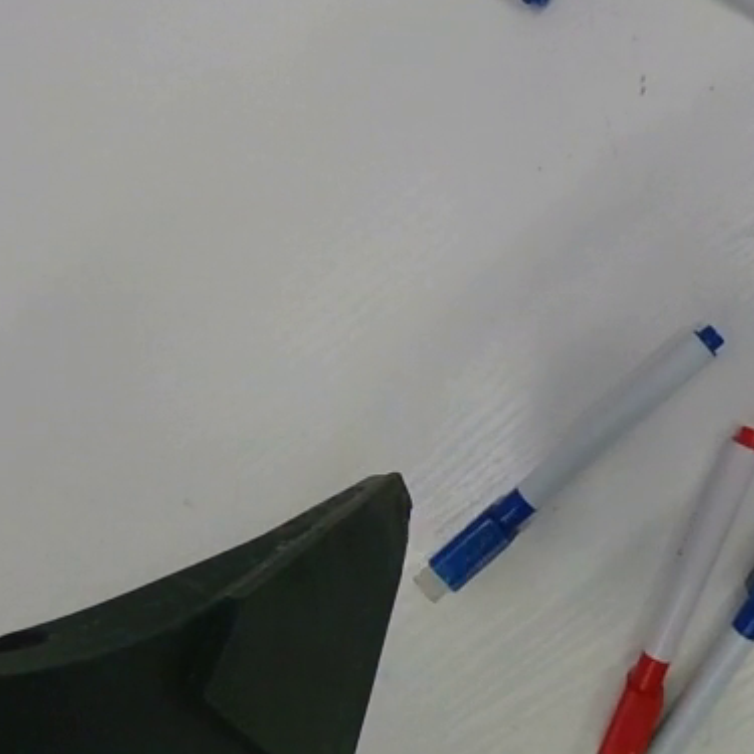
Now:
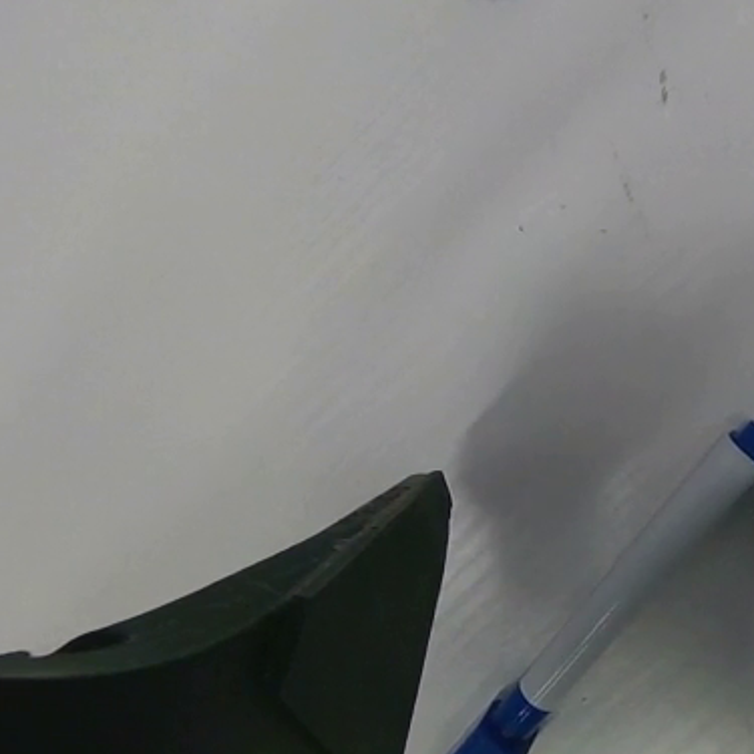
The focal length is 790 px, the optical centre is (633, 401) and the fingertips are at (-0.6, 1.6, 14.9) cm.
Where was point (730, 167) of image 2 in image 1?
[684, 140]
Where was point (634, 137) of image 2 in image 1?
[621, 116]
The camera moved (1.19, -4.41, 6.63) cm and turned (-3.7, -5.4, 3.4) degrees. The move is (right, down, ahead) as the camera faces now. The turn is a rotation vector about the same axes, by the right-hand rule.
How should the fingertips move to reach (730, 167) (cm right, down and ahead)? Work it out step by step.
Match in image 1: (684, 140)
Lens distortion: small
Without the rotation = (684, 140) rotated by (3.7, 5.4, -3.4) degrees = (744, 74)
Disparity in y = 74 − 167 = -93 px
Pixels from centre = 74 − 401 = -327 px
Depth = (focal length × move down − pixels from centre × move ahead) / disparity = (790 × (-4.41) − (-327) × 6.63) / (-93) = (-3483.9 − (-2168.01)) / (-93) = -1315.89 / (-93) = 14.1 cm
Right of the camera = (x − centre x) × depth / focal length = (730 − 633) × 14.1 / 790 = 1.7 cm
Down from the camera = (y − centre y) × depth / focal length = (167 − 401) × 14.1 / 790 = -4.2 cm
Offset = (right, down, depth) − fingertips = (1.7, -4.2, 14.1) − (-0.6, 1.6, 14.9) = (2.3, -5.8, -0.8) cm
Between the fingers? no
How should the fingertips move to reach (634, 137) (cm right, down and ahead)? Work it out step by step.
Match in image 1: (621, 116)
Lens distortion: small
Without the rotation = (621, 116) rotated by (3.7, 5.4, -3.4) degrees = (677, 55)
Disparity in y = 55 − 137 = -82 px
Pixels from centre = 55 − 401 = -346 px
Depth = (focal length × move down − pixels from centre × move ahead) / disparity = (790 × (-4.41) − (-346) × 6.63) / (-82) = (-3483.9 − (-2293.98)) / (-82) = -1189.92 / (-82) = 14.5 cm
Right of the camera = (x − centre x) × depth / focal length = (634 − 633) × 14.5 / 790 = 0.0 cm
Down from the camera = (y − centre y) × depth / focal length = (137 − 401) × 14.5 / 790 = -4.8 cm
Offset = (right, down, depth) − fingertips = (0.0, -4.8, 14.5) − (-0.6, 1.6, 14.9) = (0.6, -6.4, -0.4) cm
Between the fingers? no
